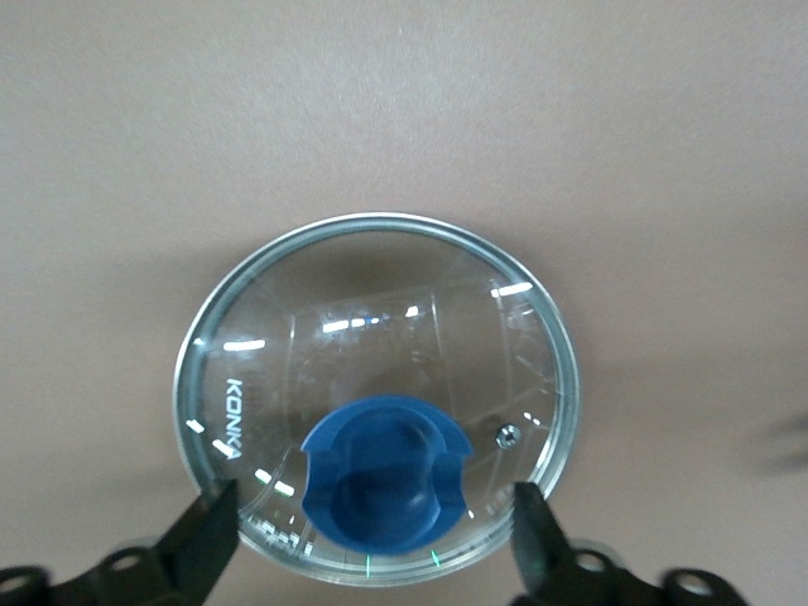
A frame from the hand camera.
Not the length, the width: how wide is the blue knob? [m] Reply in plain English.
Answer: 0.059 m or so.
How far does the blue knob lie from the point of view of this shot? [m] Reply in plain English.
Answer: Approximately 0.189 m.
